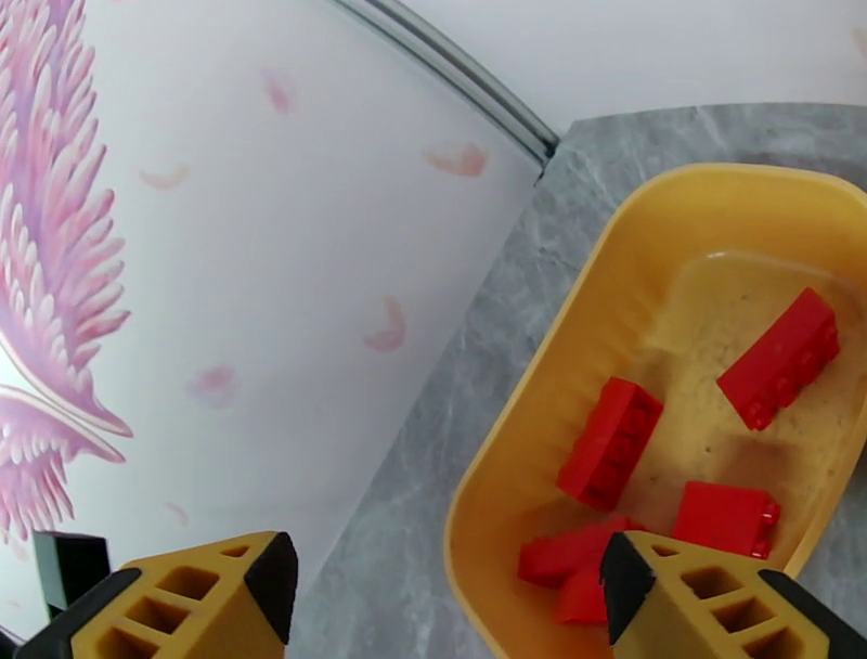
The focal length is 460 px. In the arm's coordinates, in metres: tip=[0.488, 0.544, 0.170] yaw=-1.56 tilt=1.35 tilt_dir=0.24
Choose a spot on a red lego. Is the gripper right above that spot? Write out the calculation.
Red lego: pixel (790, 356)
Where the gripper would land: (684, 590)
Error right in the picture ≈ 0.088 m
Error up in the picture ≈ 0.067 m
Picture right, in the arm's axes = (cos(yaw), sin(yaw)) = (cos(-1.56), sin(-1.56)) = (0.011, -1.000)
Picture up, in the arm's axes = (-sin(yaw), cos(yaw)) = (1.000, 0.011)
Move = error right × picture right + error up × picture up = 0.088 × (0.011, -1.000) + 0.067 × (1.000, 0.011) = (0.068, -0.087) m
Goal = tip + move = (0.488, 0.544) + (0.068, -0.087) = (0.556, 0.457) m
Distance to move = √(0.068² + (-0.087)²) = 0.110 m
Lined up (within 0.02 m)? 0.110 ≥ 0.02, so no
